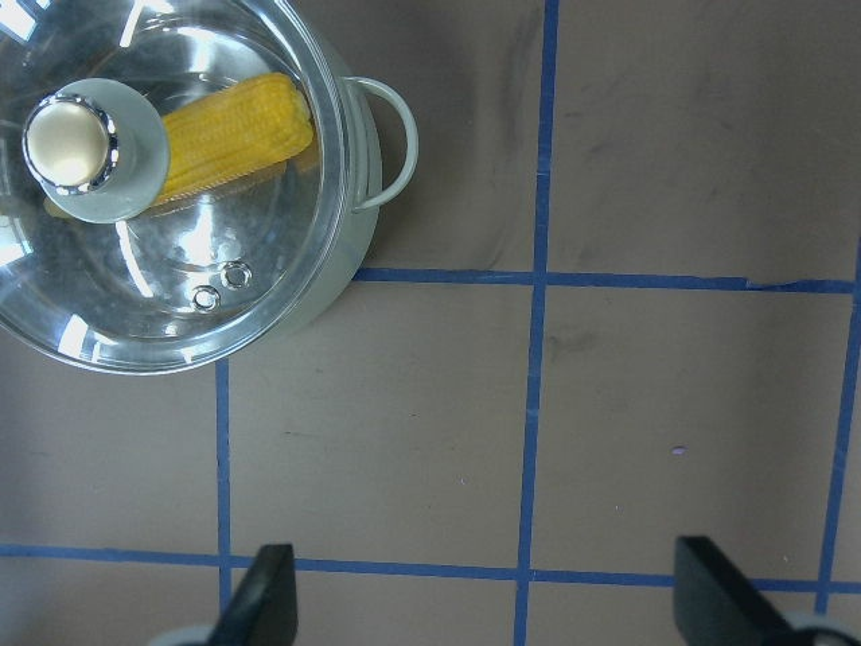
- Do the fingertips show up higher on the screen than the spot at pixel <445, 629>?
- Yes.
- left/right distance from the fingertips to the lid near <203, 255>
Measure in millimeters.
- 170 mm left, more or less.
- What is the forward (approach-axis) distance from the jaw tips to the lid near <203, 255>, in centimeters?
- 27 cm ahead.
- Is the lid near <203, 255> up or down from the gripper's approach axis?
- You'd move up.
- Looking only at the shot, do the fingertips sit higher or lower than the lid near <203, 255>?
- The fingertips are lower in the shot.
